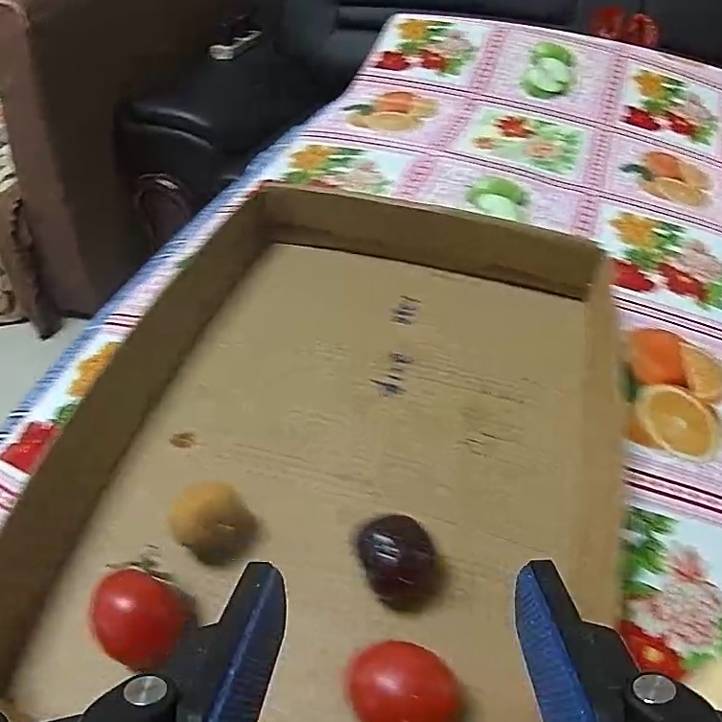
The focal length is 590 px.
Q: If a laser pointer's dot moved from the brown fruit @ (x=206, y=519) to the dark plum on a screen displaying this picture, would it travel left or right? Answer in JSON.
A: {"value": "right"}
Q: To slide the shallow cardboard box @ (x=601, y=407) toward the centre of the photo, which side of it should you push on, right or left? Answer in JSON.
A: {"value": "right"}
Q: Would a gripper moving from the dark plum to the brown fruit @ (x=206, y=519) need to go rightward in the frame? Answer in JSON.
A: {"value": "no"}
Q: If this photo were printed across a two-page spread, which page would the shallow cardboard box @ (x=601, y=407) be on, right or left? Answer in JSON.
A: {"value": "right"}
